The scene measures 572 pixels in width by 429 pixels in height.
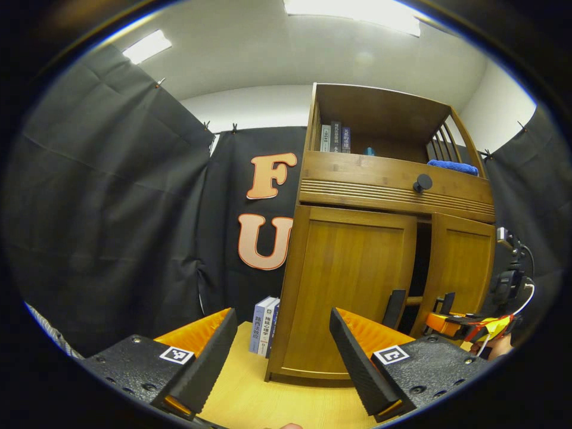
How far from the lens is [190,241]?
940 millimetres

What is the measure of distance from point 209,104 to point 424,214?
8.484 feet

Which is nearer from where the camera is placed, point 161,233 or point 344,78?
point 161,233

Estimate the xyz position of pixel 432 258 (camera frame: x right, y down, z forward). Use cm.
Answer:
(31.5, 10.7, 30.9)

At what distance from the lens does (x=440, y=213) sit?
34.5cm

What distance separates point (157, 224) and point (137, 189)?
0.217 m

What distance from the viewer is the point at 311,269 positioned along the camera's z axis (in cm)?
38.9

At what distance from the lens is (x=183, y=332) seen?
0.089 meters

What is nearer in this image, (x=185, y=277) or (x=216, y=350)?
(x=216, y=350)

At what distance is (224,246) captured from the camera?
1.037 metres

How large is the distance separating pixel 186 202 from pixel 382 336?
3.509ft

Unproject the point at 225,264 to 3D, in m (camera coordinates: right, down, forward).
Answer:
(-0.349, 0.329, 1.026)

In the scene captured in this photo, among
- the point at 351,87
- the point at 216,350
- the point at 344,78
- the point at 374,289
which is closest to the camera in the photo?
the point at 216,350

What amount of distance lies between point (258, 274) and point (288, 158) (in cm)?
76.4

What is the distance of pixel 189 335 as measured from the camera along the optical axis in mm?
88

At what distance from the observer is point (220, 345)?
0.093 m

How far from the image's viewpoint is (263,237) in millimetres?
1008

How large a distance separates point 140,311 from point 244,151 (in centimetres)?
119.2

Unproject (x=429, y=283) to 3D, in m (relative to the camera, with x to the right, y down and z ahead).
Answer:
(0.309, 0.168, 0.299)

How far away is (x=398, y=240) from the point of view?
36.9cm

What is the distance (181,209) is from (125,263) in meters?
0.453

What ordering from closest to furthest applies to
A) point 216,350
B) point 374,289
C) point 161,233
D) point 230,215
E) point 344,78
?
1. point 216,350
2. point 374,289
3. point 161,233
4. point 230,215
5. point 344,78
